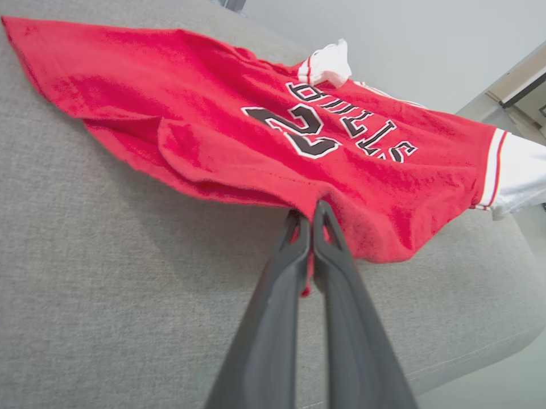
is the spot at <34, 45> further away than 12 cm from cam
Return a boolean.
true
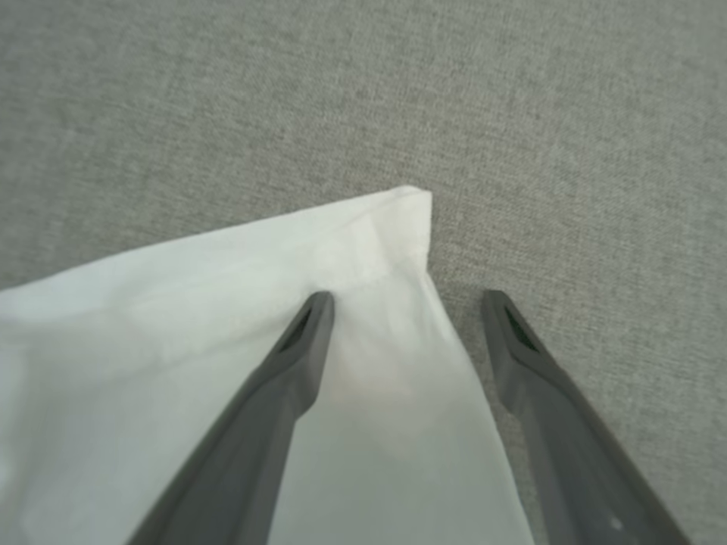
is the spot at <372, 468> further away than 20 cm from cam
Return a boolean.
false
